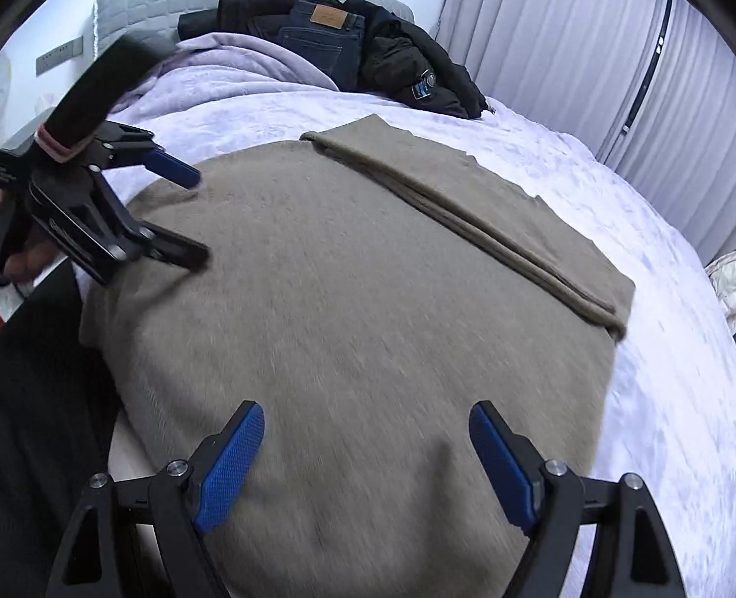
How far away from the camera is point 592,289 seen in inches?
9.14

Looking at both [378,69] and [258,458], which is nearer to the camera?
[258,458]

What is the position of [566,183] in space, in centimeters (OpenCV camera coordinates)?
(42.3, -25.7, 52.3)

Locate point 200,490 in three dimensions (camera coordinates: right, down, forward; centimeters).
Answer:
(-4.3, 4.8, 5.8)

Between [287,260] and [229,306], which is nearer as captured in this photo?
[229,306]

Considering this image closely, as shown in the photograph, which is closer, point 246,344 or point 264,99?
point 246,344

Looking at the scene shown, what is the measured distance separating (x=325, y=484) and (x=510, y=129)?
106.4 cm

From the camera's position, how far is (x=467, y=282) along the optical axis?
0.207 m

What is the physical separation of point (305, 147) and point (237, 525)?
359 mm

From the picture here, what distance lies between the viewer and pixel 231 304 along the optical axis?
156mm

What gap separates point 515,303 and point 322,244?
0.141 metres

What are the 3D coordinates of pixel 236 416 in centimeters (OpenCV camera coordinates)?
(-4.6, 4.1, 9.5)

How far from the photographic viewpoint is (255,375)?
0.434 feet

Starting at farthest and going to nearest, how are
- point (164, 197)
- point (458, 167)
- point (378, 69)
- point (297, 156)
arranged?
point (378, 69)
point (458, 167)
point (297, 156)
point (164, 197)

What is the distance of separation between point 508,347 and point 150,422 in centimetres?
20.2

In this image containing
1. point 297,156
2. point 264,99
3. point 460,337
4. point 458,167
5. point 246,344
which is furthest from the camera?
point 264,99

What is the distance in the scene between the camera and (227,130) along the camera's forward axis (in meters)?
0.348

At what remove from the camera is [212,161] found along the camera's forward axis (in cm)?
26.9

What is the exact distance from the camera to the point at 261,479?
10.2cm

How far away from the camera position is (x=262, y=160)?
286 mm

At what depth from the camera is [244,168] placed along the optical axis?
0.268 m

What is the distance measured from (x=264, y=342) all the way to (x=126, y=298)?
0.343 feet

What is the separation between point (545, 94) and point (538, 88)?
0.057 metres
